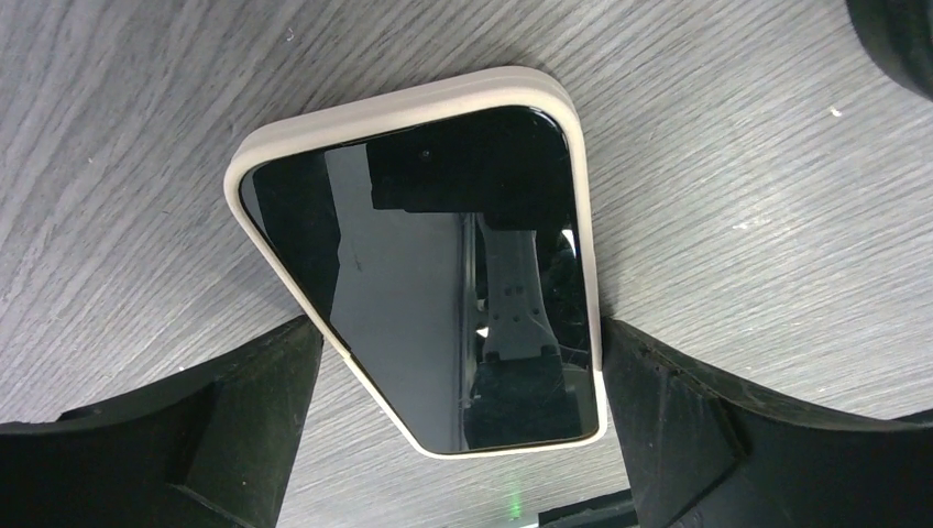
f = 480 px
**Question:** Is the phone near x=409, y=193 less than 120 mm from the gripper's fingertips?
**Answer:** yes

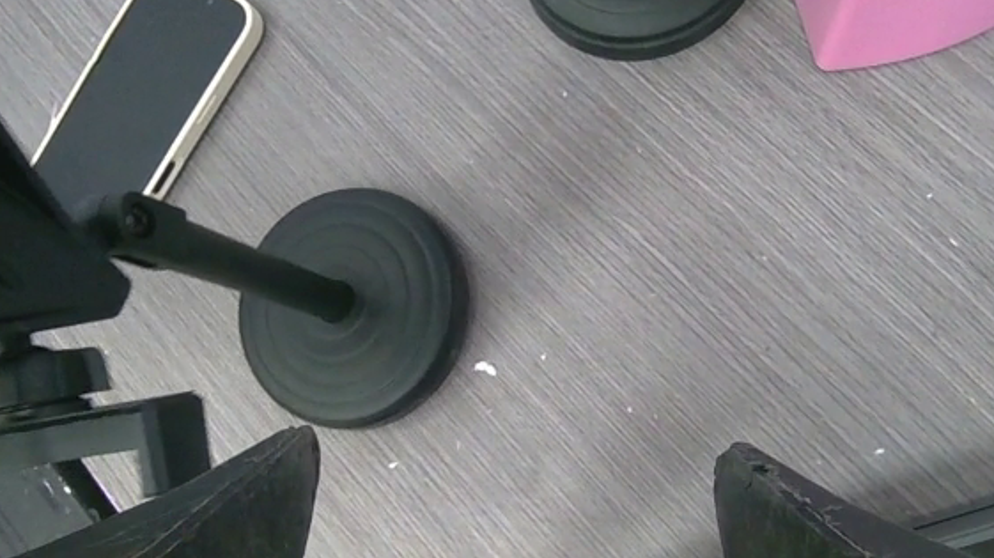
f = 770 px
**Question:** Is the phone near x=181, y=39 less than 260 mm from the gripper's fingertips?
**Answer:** no

